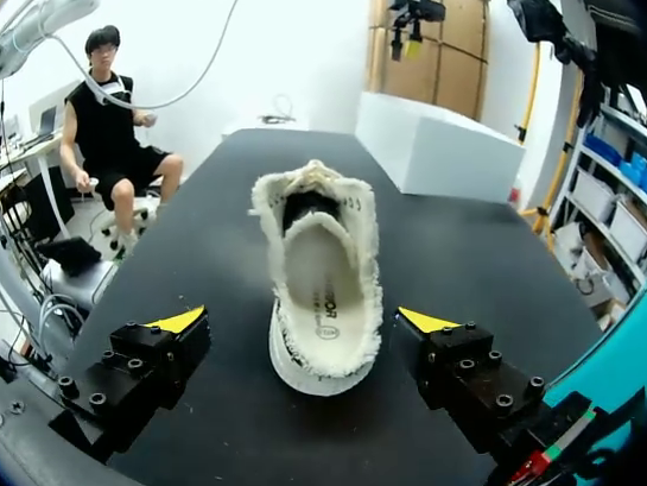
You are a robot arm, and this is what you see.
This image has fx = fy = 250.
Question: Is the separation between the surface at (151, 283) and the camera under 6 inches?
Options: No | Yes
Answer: No

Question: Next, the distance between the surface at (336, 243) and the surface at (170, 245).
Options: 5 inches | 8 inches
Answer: 8 inches

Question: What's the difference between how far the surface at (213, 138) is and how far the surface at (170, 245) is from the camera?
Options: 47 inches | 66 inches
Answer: 47 inches

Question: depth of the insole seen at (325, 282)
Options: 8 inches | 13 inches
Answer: 8 inches

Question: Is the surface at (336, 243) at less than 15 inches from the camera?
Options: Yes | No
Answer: Yes

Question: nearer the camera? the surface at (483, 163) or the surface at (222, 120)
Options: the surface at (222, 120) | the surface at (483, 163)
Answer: the surface at (483, 163)

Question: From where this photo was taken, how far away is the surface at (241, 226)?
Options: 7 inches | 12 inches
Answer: 12 inches

